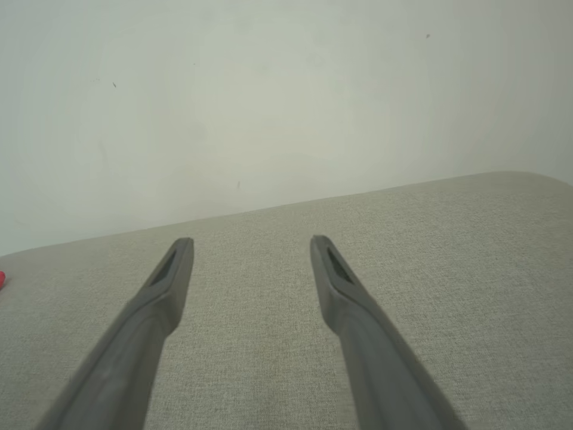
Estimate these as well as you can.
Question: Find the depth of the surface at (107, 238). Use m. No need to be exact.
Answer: It's roughly 0.47 m from the lens.

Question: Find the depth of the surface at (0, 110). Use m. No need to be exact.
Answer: It's roughly 0.56 m from the lens.

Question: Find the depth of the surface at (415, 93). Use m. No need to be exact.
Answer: It's roughly 0.55 m from the lens.

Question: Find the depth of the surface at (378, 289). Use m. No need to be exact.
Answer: It's roughly 0.26 m from the lens.

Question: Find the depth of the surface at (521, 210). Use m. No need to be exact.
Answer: It's roughly 0.34 m from the lens.

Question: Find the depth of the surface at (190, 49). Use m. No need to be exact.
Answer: It's roughly 0.52 m from the lens.

